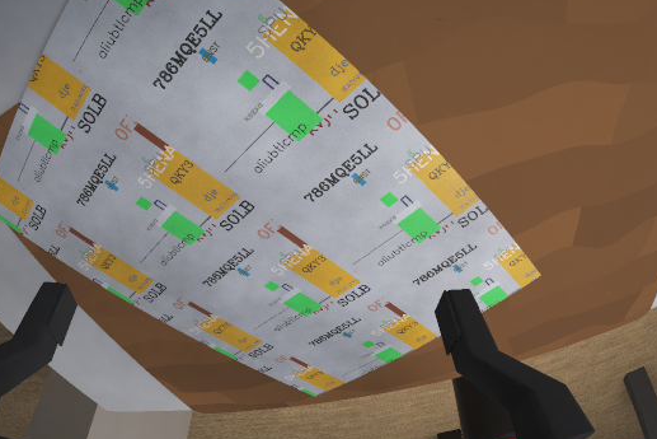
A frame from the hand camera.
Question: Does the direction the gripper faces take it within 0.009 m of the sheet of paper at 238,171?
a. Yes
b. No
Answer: b.

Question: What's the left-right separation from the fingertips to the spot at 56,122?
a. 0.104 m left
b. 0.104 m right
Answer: a.

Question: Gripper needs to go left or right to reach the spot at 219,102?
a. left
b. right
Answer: a.

